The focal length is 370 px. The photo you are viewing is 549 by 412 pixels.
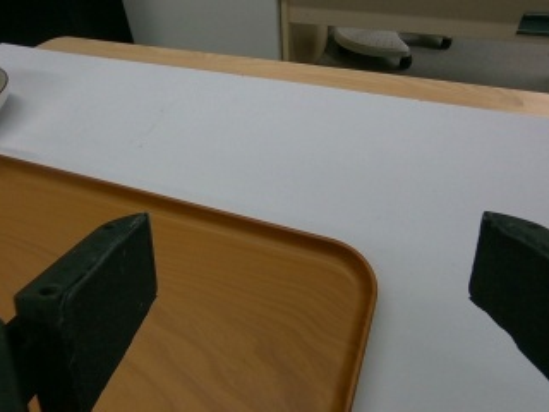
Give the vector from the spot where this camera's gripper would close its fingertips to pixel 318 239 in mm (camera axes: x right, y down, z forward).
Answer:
(17, 15, 122)

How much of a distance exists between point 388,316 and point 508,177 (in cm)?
16.2

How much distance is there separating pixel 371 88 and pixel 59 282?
0.419m

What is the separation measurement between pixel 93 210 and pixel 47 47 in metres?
0.436

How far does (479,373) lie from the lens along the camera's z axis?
0.181 m

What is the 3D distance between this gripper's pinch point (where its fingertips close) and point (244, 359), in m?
0.110

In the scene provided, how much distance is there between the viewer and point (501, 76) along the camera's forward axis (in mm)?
1560

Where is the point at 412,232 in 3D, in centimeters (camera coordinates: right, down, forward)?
(9.3, 1.8, 24.8)

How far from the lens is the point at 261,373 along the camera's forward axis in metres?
0.186

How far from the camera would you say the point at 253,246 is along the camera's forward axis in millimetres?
245

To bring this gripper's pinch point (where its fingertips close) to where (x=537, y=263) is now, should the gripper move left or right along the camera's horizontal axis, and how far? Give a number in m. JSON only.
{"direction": "right", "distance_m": 0.044}

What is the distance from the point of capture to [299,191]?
11.18 inches

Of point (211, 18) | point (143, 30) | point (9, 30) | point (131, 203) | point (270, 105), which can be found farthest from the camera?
point (143, 30)

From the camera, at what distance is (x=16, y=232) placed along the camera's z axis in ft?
0.876

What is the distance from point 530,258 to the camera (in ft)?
0.252

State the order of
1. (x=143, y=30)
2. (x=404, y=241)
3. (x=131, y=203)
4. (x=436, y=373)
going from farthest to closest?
(x=143, y=30), (x=131, y=203), (x=404, y=241), (x=436, y=373)

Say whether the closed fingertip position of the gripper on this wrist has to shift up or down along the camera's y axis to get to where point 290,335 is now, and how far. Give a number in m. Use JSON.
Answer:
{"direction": "down", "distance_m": 0.063}

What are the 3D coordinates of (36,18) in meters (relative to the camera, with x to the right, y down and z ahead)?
(-0.644, -0.510, 1.012)

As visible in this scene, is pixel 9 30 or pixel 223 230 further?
pixel 9 30

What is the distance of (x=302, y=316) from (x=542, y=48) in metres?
2.149

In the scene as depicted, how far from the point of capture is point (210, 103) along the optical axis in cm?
39.0

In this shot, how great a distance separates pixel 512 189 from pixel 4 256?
14.22 inches

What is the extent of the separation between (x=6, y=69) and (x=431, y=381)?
0.592 m

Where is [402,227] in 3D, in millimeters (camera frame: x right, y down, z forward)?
(87, 15, 252)

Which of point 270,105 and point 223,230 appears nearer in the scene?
point 223,230

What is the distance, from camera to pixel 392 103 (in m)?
0.372

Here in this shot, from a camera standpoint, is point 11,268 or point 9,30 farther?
point 9,30
